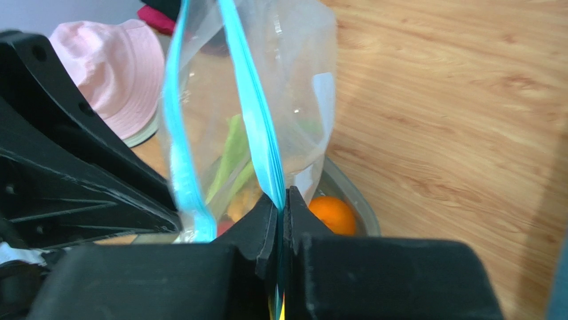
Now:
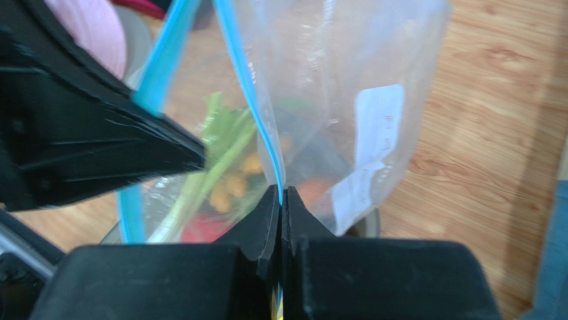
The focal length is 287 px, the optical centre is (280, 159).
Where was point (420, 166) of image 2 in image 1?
[430, 190]
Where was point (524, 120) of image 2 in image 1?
[542, 149]
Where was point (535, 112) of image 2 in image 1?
[555, 141]
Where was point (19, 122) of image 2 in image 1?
moved
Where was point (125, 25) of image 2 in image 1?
[164, 53]
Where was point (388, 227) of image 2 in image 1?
hidden
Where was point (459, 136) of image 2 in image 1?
[471, 162]
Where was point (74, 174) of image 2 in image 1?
moved
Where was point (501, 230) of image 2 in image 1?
[514, 260]
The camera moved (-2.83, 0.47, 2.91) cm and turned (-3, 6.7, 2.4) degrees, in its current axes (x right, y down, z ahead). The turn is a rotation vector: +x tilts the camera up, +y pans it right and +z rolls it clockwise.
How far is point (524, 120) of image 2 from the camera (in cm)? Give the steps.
Same point in image 1: (542, 149)
Lens distortion: small
Corrected for the turn = (542, 149) rotated by (3, -6.7, -2.4) degrees = (486, 126)
Shift in x = 486 − 524 = -38 px
Pixels from centre = 486 − 280 = 206 px
Depth = (focal length × move right − pixels from centre × move ahead) / shift = (287 × (-2.83) − 206 × 2.91) / (-38) = (-812.21 − 599.46) / (-38) = -1411.67 / (-38) = 37.1 cm
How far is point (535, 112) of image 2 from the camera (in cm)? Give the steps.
Same point in image 1: (555, 141)
Lens distortion: small
Corrected for the turn = (555, 141) rotated by (3, -6.7, -2.4) degrees = (497, 118)
Shift in x = 497 − 535 = -38 px
Pixels from centre = 497 − 280 = 217 px
Depth = (focal length × move right − pixels from centre × move ahead) / shift = (287 × (-2.83) − 217 × 2.91) / (-38) = (-812.21 − 631.47) / (-38) = -1443.68 / (-38) = 38.0 cm
